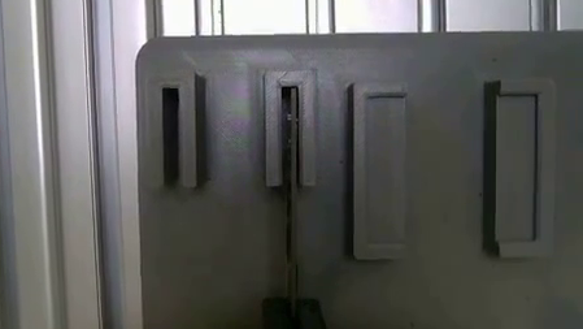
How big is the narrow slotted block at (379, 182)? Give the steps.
True size ≈ 5.7 cm
Edges: (379, 83), (379, 258)
Size in pixels = 258 - 83 = 175 px
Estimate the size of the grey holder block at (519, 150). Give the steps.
True size ≈ 5.8 cm
Edges: (519, 81), (519, 258)
Size in pixels = 258 - 81 = 177 px
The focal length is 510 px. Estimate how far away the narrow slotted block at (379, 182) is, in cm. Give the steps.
Depth = focal length * true size / size in pixels = 510 * 5.7 / 175 = 16.6 cm
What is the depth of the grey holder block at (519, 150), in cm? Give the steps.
Depth = focal length * true size / size in pixels = 510 * 5.8 / 177 = 16.7 cm
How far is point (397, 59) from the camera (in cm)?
17.4
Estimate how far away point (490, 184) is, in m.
0.172
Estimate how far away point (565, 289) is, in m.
0.177
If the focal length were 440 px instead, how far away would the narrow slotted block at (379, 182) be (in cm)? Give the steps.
Depth = focal length * true size / size in pixels = 440 * 5.7 / 175 = 14.3 cm
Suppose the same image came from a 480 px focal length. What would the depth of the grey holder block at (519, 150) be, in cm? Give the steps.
Depth = focal length * true size / size in pixels = 480 * 5.8 / 177 = 15.7 cm
